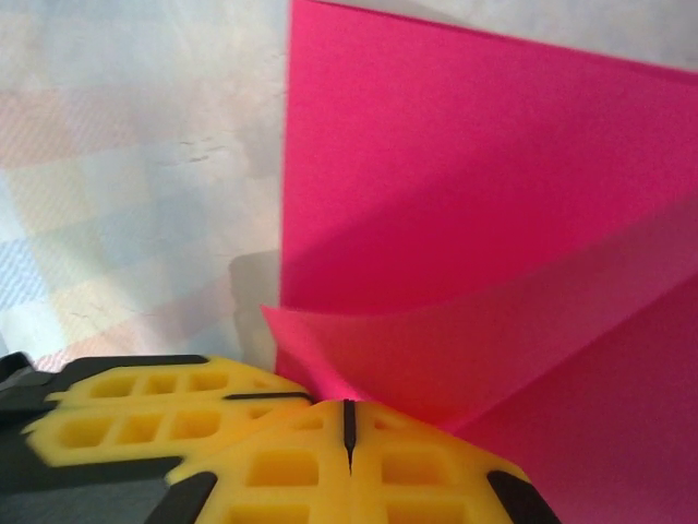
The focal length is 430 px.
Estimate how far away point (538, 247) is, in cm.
6.3
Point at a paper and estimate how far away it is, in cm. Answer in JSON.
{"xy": [491, 202], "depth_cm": 6.5}
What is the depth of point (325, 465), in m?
0.065
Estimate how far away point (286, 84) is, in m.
0.084
